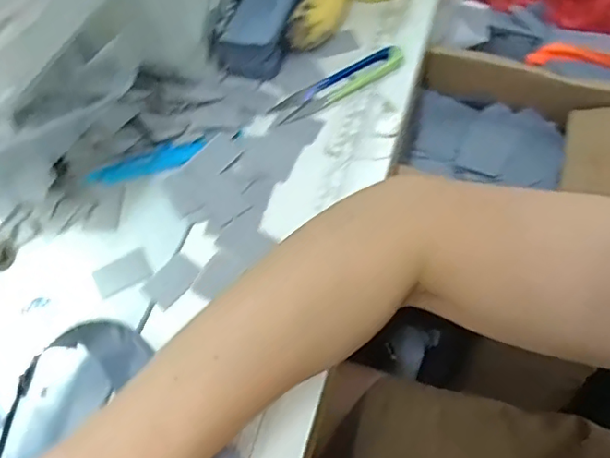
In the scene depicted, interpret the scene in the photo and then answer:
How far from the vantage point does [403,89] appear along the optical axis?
452 millimetres

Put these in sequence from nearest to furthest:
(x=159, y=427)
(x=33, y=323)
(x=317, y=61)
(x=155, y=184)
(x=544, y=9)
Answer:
(x=159, y=427)
(x=33, y=323)
(x=155, y=184)
(x=317, y=61)
(x=544, y=9)

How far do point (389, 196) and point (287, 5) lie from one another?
0.247 m

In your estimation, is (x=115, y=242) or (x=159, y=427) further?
(x=115, y=242)

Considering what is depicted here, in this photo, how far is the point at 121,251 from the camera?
38.5 centimetres

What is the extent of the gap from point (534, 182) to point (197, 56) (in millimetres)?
304

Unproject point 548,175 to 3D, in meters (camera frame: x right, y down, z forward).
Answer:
(0.210, -0.046, 0.493)

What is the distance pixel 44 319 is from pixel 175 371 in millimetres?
163

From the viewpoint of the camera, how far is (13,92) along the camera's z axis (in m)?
0.261

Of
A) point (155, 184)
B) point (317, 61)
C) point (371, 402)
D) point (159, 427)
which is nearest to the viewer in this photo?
point (159, 427)

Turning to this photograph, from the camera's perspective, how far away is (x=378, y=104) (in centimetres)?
44.3

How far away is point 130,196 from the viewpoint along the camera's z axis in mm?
408

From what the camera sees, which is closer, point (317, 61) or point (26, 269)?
point (26, 269)

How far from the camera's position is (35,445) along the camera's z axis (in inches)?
12.48

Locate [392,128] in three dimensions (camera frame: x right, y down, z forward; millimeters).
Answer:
(66, -75, 424)

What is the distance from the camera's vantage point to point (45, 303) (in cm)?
36.4

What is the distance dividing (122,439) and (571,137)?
43.0 centimetres

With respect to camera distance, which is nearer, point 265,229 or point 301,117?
point 265,229

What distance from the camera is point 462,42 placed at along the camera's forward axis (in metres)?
0.595

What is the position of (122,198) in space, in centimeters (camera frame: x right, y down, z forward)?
(-13.5, -2.3, 40.7)

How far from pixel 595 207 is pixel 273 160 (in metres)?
0.234

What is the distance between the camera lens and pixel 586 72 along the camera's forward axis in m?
0.567

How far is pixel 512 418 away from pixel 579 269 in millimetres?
328
